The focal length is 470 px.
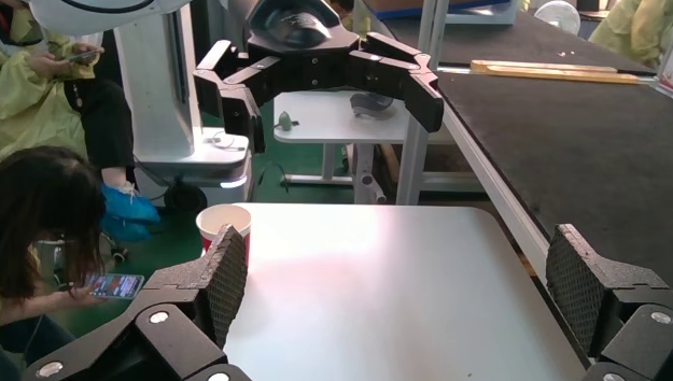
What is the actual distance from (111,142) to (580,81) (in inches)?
59.51

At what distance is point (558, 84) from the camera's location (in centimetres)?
102.2

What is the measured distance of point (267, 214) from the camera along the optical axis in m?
0.932

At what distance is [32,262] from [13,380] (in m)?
0.346

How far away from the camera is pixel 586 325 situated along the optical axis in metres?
0.117

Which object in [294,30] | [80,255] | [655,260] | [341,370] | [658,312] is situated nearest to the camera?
[658,312]

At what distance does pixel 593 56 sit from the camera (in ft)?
4.149

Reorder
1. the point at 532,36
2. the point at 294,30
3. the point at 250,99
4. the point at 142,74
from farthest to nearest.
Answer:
the point at 142,74, the point at 532,36, the point at 294,30, the point at 250,99

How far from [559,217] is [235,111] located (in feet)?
1.428

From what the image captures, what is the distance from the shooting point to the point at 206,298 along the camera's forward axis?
0.377 feet

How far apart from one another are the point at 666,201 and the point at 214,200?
191.3 cm

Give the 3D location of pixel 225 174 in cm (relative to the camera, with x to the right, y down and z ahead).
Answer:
(-50.3, -6.9, 218.2)

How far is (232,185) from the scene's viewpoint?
217.4cm

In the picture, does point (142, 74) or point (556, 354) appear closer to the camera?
point (556, 354)

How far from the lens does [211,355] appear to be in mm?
88

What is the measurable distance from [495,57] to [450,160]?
0.293 metres

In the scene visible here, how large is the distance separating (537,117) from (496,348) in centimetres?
43.6

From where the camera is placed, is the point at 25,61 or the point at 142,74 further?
the point at 142,74

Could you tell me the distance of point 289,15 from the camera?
0.349 metres

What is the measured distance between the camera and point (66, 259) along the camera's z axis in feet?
3.535

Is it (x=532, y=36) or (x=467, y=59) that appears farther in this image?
(x=532, y=36)

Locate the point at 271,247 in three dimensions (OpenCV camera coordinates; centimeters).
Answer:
(-11.5, 10.2, 84.5)

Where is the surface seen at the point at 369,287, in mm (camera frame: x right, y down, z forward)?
(54, 157, 750)
